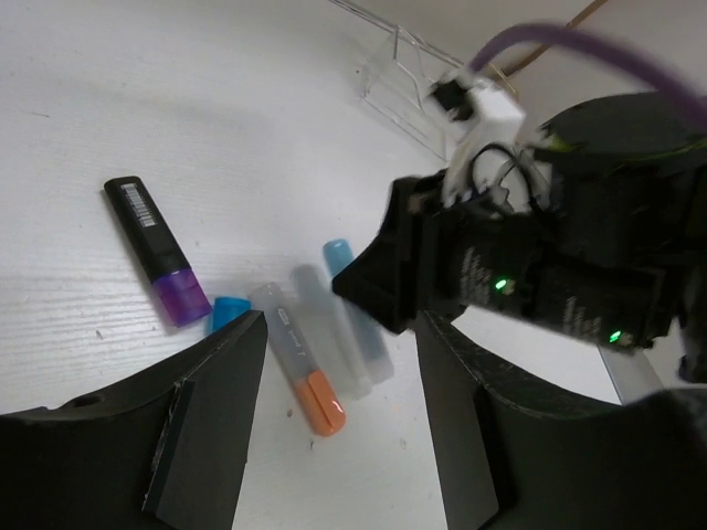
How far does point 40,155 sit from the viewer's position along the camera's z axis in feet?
0.87

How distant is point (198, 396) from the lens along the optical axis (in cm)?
8.7

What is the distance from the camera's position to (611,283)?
0.630 ft

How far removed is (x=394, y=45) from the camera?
63.6cm

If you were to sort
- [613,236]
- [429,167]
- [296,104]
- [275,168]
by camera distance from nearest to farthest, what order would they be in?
[613,236] → [275,168] → [296,104] → [429,167]

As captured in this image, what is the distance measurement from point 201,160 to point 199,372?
0.29m

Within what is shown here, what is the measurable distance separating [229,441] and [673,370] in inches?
31.24

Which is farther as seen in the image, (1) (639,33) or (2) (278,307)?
(1) (639,33)

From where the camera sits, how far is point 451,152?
0.62m

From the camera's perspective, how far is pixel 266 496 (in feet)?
0.89

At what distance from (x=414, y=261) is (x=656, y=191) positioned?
4.82 inches

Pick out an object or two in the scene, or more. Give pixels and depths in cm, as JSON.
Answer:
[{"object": "purple-ended marker", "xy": [156, 252], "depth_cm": 27.2}, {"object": "orange-ended marker", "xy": [299, 358], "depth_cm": 31.0}]

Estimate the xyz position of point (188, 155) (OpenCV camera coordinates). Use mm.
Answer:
(-131, -90, 334)

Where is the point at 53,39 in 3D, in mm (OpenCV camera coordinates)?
(-213, -163, 301)

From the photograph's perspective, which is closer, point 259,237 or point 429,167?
point 259,237

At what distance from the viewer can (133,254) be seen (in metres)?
0.28

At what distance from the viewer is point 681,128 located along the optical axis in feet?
0.50

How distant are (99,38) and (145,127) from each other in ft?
0.26
